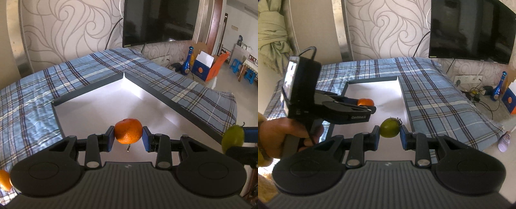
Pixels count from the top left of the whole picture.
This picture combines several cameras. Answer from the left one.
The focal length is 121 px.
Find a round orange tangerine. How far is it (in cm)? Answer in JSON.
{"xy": [128, 133], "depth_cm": 13.4}
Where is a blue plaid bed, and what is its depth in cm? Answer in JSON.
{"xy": [32, 100], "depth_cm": 24.2}
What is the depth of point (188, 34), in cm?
95.0
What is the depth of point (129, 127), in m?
0.137
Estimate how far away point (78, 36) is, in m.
0.464
